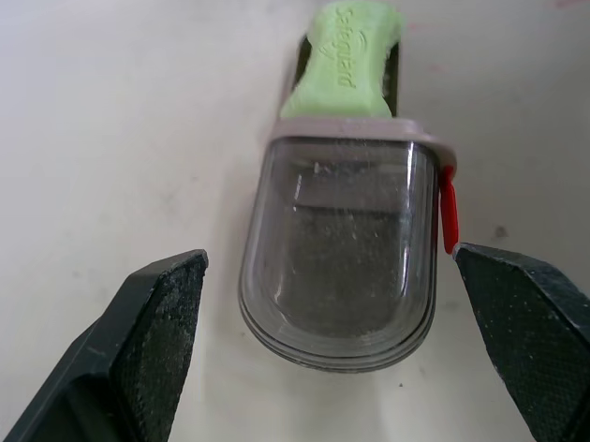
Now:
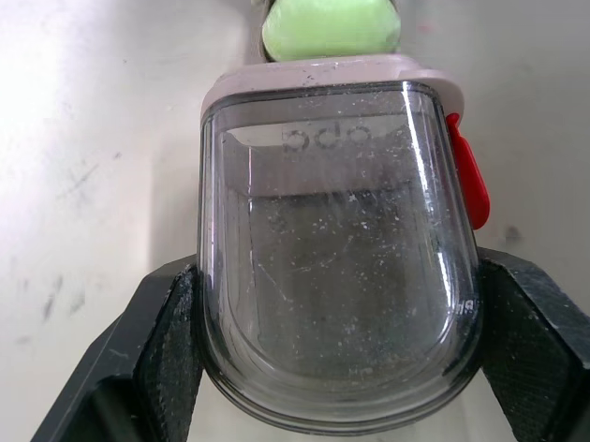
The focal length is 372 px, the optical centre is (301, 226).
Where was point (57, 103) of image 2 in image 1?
[148, 131]
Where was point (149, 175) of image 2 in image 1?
[222, 187]
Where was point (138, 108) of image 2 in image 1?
[211, 135]
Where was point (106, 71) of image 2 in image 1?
[184, 106]
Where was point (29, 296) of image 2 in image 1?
hidden
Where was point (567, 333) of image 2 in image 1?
on the gripper
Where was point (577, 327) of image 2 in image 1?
on the gripper
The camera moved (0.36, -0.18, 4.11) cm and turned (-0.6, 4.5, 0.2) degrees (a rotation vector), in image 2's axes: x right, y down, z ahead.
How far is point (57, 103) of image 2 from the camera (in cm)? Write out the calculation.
Match in image 1: (148, 131)
Lens distortion: too large to triangulate
Depth by eye ~ 15.5 cm
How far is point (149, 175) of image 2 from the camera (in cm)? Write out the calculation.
Match in image 1: (222, 187)
Lens distortion: small
Without the rotation = (222, 187) rotated by (0.6, -4.5, -0.2) degrees = (191, 183)
Parallax in x = 191 - 149 = 42 px
Pixels from centre = 191 - 301 = -110 px
Depth = (focal length * move right - pixels from centre * move ahead) / parallax = (372 * 0.36 - (-110) * 4.11) / 42 = (133.92 - (-452.1)) / 42 = 586.02 / 42 = 14.0 cm
